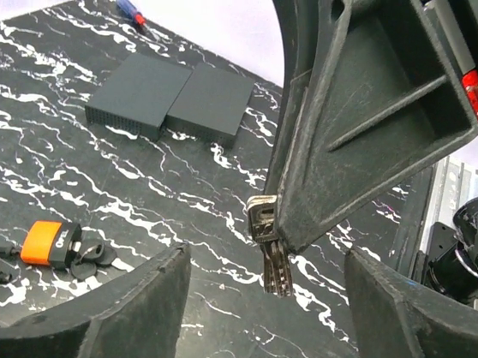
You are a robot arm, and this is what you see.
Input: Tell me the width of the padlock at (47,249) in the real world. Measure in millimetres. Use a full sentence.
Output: The true width of the padlock at (47,249) is 44 millimetres.
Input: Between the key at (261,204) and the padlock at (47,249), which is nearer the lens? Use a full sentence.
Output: Comparing the padlock at (47,249) with the key at (261,204), the nearer to the camera is the key.
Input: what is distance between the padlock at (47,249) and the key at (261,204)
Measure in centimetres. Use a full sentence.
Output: Measured point to point, the padlock at (47,249) and the key at (261,204) are 29.7 centimetres apart.
